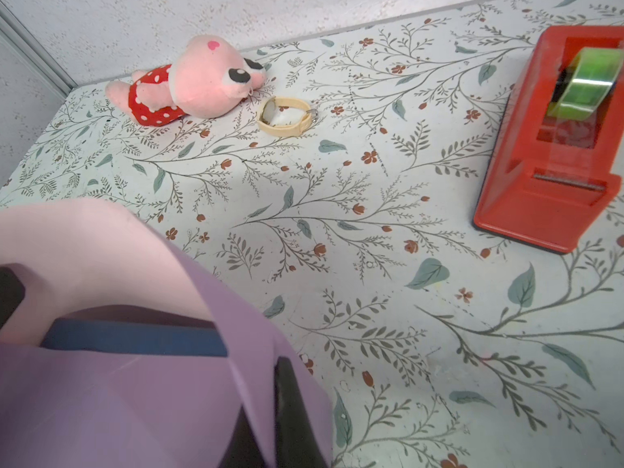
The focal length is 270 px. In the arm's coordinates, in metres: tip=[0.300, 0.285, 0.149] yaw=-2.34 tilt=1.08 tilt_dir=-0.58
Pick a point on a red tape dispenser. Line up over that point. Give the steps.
Red tape dispenser: at (550, 188)
Where the gripper would land: (331, 389)
Gap right in the image: about 0.154 m
Gap up in the image: about 0.094 m
Image right, in the arm's axes = (cos(yaw), sin(yaw)) = (cos(-2.34), sin(-2.34)) = (-0.696, -0.718)
Image up, in the arm's axes = (-sin(yaw), cos(yaw)) = (0.718, -0.696)
Move = gap right * image right + gap up * image up = 0.154 * (-0.696, -0.718) + 0.094 * (0.718, -0.696) = (-0.040, -0.176) m
Goal = tip + move = (0.300, 0.285) + (-0.040, -0.176) = (0.260, 0.109) m
Length of the move = sqrt((-0.040)^2 + (-0.176)^2) = 0.180 m
Lined up already (within 0.02 m)? 0.180 >= 0.02, so no
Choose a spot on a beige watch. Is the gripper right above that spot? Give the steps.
Beige watch: at (280, 130)
Where the gripper would land: (331, 389)
Gap right in the image: about -0.025 m
Gap up in the image: about 0.246 m
Image right, in the arm's axes = (cos(yaw), sin(yaw)) = (cos(-2.34), sin(-2.34)) = (-0.696, -0.718)
Image up, in the arm's axes = (-sin(yaw), cos(yaw)) = (0.718, -0.696)
Move = gap right * image right + gap up * image up = -0.025 * (-0.696, -0.718) + 0.246 * (0.718, -0.696) = (0.194, -0.153) m
Goal = tip + move = (0.300, 0.285) + (0.194, -0.153) = (0.494, 0.132) m
Length of the move = sqrt(0.194^2 + (-0.153)^2) = 0.247 m
Lined up (within 0.02 m)? 0.247 >= 0.02, so no
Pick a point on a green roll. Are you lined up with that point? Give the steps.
Green roll: at (596, 65)
Where the gripper would land: (331, 389)
Gap right in the image: about 0.204 m
Gap up in the image: about 0.161 m
Image right, in the arm's axes = (cos(yaw), sin(yaw)) = (cos(-2.34), sin(-2.34)) = (-0.696, -0.718)
Image up, in the arm's axes = (-sin(yaw), cos(yaw)) = (0.718, -0.696)
Move = gap right * image right + gap up * image up = 0.204 * (-0.696, -0.718) + 0.161 * (0.718, -0.696) = (-0.026, -0.259) m
Goal = tip + move = (0.300, 0.285) + (-0.026, -0.259) = (0.274, 0.026) m
Length of the move = sqrt((-0.026)^2 + (-0.259)^2) = 0.260 m
Lined up (within 0.02 m)? 0.260 >= 0.02, so no
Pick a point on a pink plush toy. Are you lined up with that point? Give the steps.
Pink plush toy: at (199, 86)
Where the gripper would land: (331, 389)
Gap right in the image: about -0.110 m
Gap up in the image: about 0.297 m
Image right, in the arm's axes = (cos(yaw), sin(yaw)) = (cos(-2.34), sin(-2.34)) = (-0.696, -0.718)
Image up, in the arm's axes = (-sin(yaw), cos(yaw)) = (0.718, -0.696)
Move = gap right * image right + gap up * image up = -0.110 * (-0.696, -0.718) + 0.297 * (0.718, -0.696) = (0.290, -0.128) m
Goal = tip + move = (0.300, 0.285) + (0.290, -0.128) = (0.590, 0.157) m
Length of the move = sqrt(0.290^2 + (-0.128)^2) = 0.317 m
Lined up (within 0.02 m)? 0.317 >= 0.02, so no
